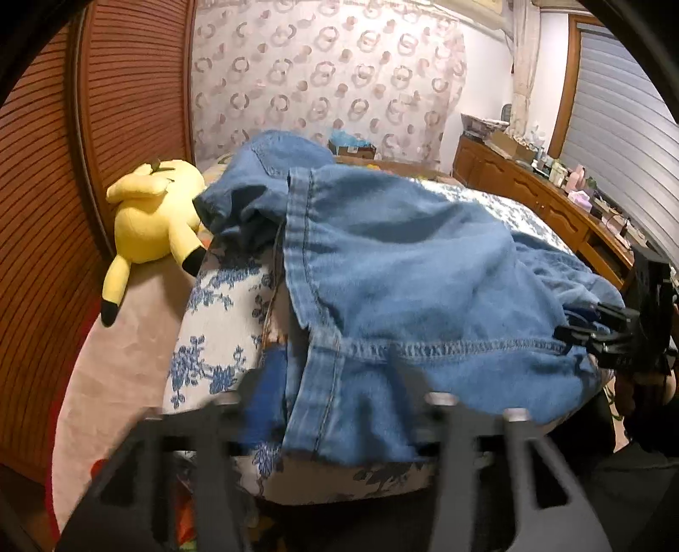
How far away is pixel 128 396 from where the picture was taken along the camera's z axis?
30.5 cm

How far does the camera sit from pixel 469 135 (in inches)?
68.33

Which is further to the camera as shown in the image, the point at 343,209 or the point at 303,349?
the point at 343,209

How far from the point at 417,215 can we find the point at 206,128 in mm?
2086

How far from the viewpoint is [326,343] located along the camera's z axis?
124 mm

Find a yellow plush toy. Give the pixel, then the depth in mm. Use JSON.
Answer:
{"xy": [149, 217], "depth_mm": 417}

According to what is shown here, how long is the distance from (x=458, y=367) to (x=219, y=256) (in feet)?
0.746

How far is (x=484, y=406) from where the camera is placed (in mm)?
124

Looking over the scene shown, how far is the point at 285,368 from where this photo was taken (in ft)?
0.318

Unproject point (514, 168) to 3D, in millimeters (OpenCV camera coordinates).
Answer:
(1212, -780, 1310)

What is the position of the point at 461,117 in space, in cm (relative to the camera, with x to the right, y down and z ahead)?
(110.3, -143.6, 170.4)

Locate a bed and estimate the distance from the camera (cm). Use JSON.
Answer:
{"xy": [215, 314], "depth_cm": 19.2}

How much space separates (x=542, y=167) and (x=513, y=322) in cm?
192.9

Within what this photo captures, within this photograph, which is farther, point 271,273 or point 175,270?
point 175,270

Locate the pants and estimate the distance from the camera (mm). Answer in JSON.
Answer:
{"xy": [403, 271], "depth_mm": 177}

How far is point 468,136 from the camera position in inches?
68.95

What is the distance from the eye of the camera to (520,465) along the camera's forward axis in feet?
0.135

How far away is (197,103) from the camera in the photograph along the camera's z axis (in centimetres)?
143.0

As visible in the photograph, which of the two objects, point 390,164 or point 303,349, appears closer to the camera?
point 303,349

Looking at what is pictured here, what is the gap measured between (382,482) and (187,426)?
0.128 metres
